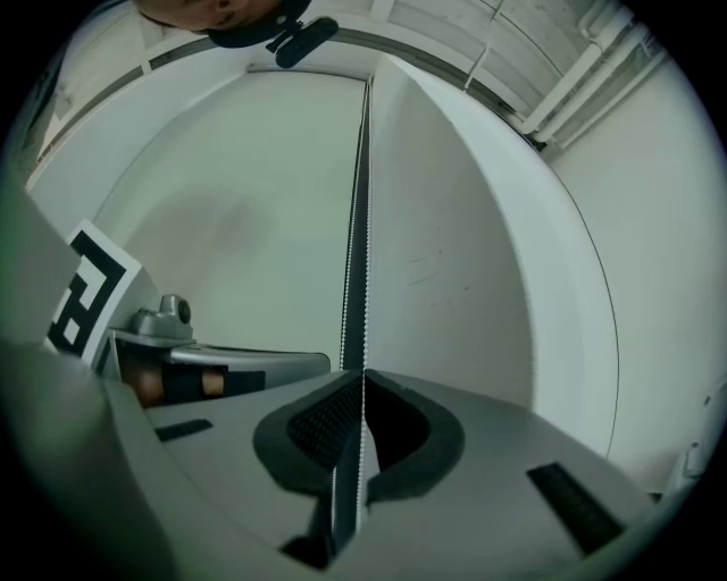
**Depth reading at point (429, 289) in centimeters? No need to be exact. Number only.**
12

**distance camera point (349, 329)
Answer in centimeters. No need to be exact. Number only.**
24

**What's the z-distance of point (437, 313) from the camera in centimeters? No need to be exact. Number only.**
11

**Which lies at the greater depth: point (487, 212) or point (239, 308)?**
point (239, 308)

**What's the 3D distance point (239, 308) to point (429, 289) in centimeters? No need to be exact. Number only.**
24

**If I drew a straight line from point (349, 329) to point (487, 212), how long would it be in centimeters? No need to be exact. Number only.**
22

**Report the depth value at point (331, 299). Answer in centimeters. No need to be exact. Number only.**
25

